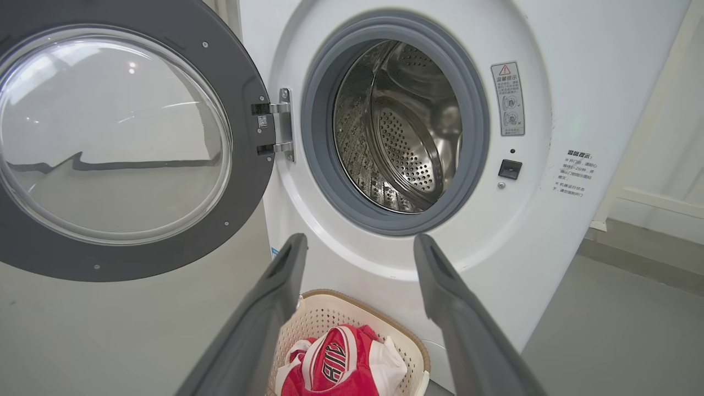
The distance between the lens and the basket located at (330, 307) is 23 inches.
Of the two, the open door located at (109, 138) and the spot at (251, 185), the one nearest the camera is the open door located at (109, 138).
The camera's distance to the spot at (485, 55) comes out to 12 inches.
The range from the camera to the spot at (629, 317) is 29 inches.
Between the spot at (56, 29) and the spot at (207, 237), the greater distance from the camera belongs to the spot at (207, 237).
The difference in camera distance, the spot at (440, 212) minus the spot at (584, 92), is 6 inches.
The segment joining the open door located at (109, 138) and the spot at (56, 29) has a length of 5 inches.
